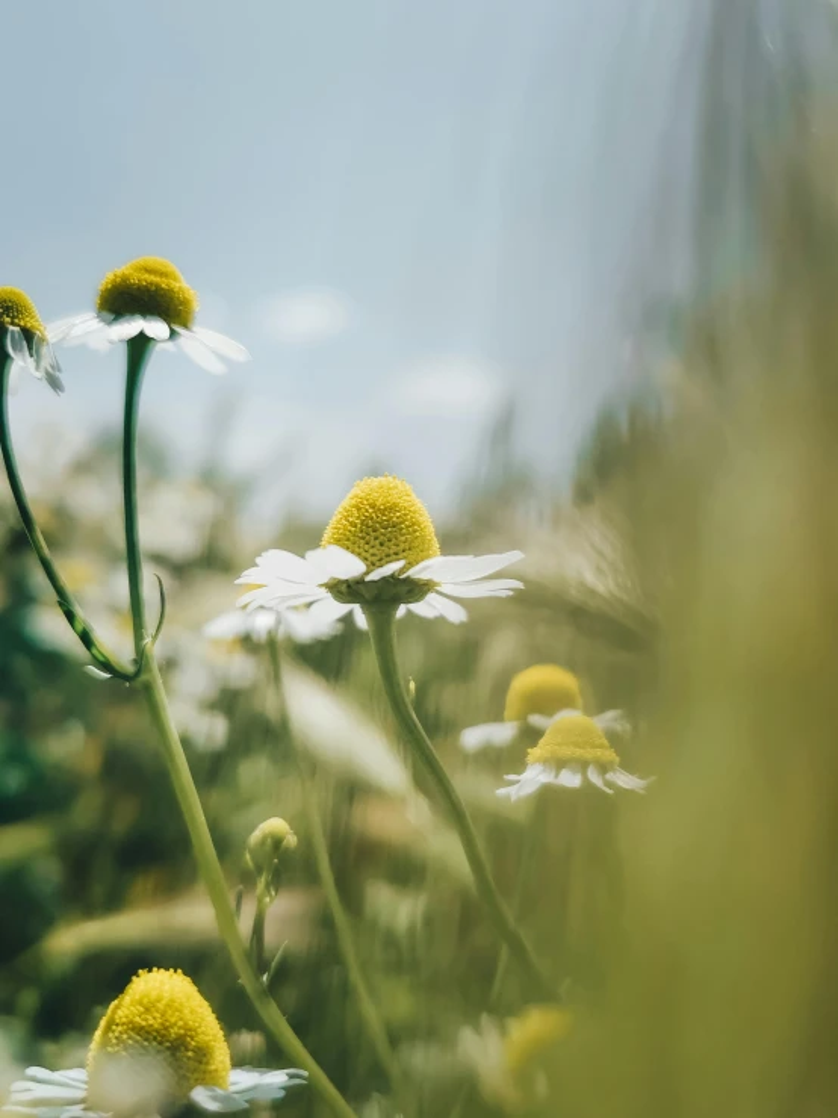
Now find how far the yellow pollen disc near x=383, y=524 is from the bent stem near x=450, y=799. Tell me briefly.
About 1.0in.
Checking: how far is the yellow pollen disc near x=383, y=524 from my camera right now? Answer in a sentence.
The camera is 4.9in from the yellow pollen disc near x=383, y=524.
The white petal near x=463, y=566 is how far from the camera? Answer in a sentence.
It's 4.5in away.
